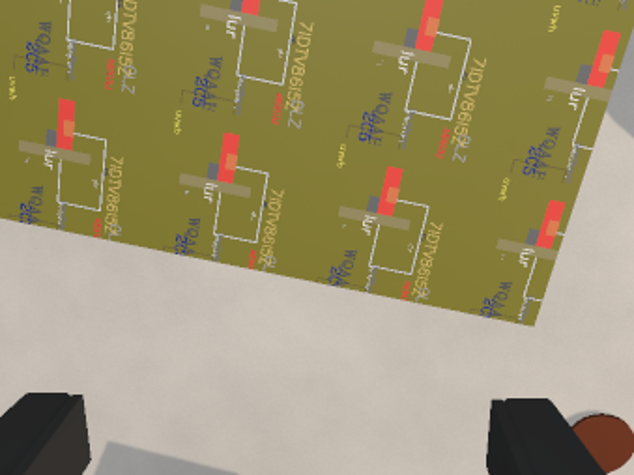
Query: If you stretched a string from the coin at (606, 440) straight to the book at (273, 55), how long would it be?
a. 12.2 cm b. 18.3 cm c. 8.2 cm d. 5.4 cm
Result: b
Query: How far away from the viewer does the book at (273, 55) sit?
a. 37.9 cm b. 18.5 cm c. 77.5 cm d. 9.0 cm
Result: b
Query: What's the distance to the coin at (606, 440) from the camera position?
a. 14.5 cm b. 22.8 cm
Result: b
